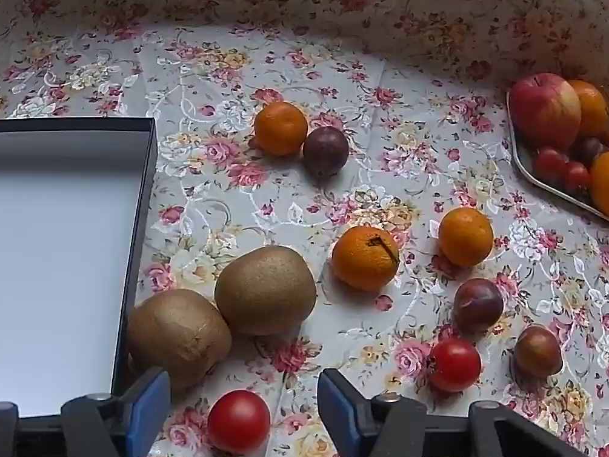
Someone told to hand over the right one of the apple at [545, 109] and the red cherry tomato at [239, 421], as seen in this photo, gives the apple at [545, 109]. Was that wrong? -> no
If the red cherry tomato at [239, 421] and the apple at [545, 109] traded places, would the red cherry tomato at [239, 421] then be on the left or right of the apple at [545, 109] in the photo? -> right
If objects were handed over in order from the top of the image to the bottom, which of the red cherry tomato at [239, 421] or the apple at [545, 109] would be handed over last? -> the red cherry tomato
